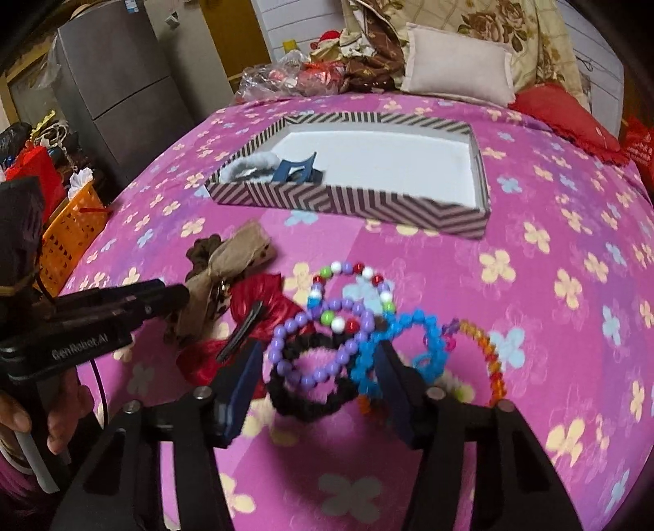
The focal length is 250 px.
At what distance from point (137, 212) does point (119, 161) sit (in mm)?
888

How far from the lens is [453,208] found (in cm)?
17.6

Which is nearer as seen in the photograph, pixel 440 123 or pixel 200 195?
pixel 440 123

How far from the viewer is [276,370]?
155 millimetres

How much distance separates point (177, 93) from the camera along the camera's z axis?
971 millimetres

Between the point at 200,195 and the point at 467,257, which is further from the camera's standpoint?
the point at 200,195

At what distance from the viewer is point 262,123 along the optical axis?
53.8 cm

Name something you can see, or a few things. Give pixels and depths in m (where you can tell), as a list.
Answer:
- orange basket (70, 228)
- purple bead bracelet (315, 360)
- grey fridge (118, 81)
- striped box (348, 200): 0.222 m

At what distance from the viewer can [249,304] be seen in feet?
0.61

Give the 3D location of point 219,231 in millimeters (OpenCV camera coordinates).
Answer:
(-115, -57, 280)

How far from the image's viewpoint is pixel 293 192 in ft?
0.80

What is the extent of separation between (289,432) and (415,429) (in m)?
0.10

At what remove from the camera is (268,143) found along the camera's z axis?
37.8 cm

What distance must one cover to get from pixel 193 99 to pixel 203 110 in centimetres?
12.8

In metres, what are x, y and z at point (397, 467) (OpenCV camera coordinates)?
(0.048, 0.110, 0.110)

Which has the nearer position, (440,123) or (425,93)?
(440,123)

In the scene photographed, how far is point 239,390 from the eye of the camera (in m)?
0.08

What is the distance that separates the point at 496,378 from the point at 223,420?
15.6 cm
